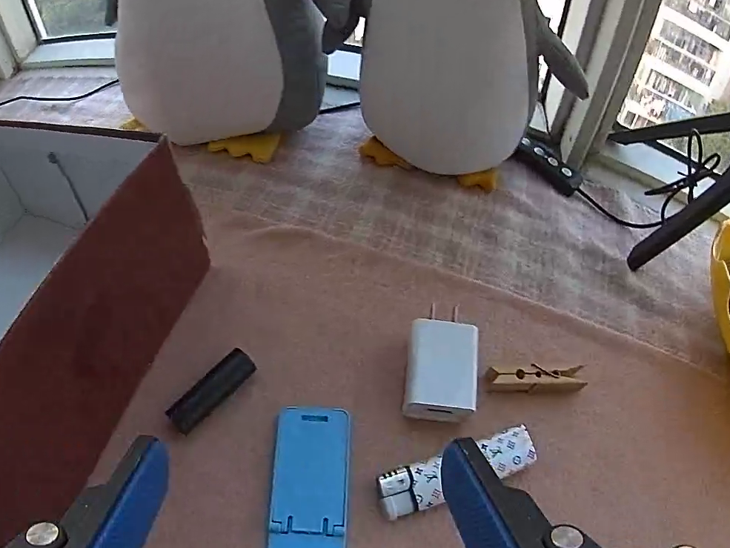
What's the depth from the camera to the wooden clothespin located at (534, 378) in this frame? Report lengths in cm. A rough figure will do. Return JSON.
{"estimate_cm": 22}
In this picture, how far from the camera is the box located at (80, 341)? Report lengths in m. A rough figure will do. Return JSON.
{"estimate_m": 0.19}
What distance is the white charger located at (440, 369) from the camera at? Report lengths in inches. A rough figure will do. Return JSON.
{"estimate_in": 9}
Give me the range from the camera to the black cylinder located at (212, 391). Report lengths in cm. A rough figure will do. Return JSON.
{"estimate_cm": 23}
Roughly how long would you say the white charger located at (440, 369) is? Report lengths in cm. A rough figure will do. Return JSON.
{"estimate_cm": 5}
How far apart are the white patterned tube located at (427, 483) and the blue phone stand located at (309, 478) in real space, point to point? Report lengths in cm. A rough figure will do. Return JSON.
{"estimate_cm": 6}
